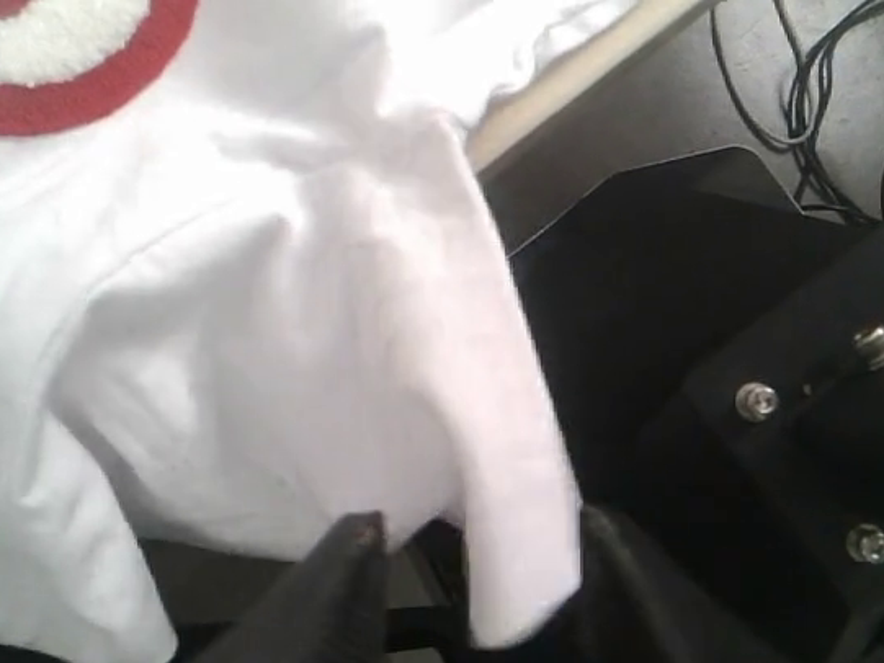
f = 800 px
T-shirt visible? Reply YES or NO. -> YES
